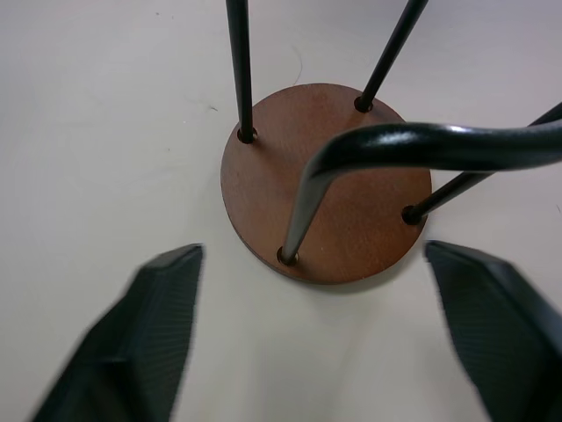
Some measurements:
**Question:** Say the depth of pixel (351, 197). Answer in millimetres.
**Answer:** About 169 millimetres.

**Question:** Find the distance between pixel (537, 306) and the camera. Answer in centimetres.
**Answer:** The camera is 6.3 centimetres from pixel (537, 306).

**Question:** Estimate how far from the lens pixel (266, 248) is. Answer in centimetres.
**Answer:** 15.7 centimetres or so.

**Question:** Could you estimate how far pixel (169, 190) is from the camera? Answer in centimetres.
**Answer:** Around 16.6 centimetres.

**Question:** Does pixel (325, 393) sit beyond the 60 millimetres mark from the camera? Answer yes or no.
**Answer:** Yes.

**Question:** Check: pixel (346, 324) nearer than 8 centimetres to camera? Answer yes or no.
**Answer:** No.

